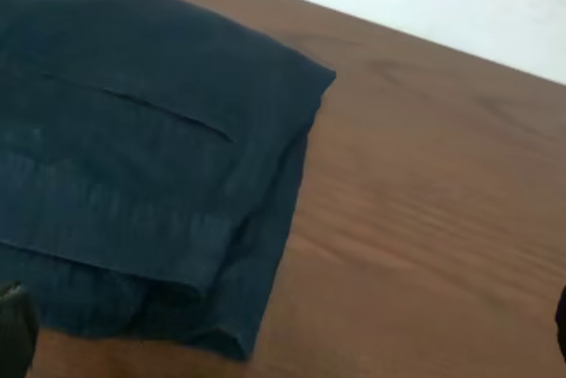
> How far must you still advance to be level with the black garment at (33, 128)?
approximately 16.8 centimeters
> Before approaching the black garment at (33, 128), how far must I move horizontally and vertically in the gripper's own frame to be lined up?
12.9 centimeters left; 5.5 centimeters down
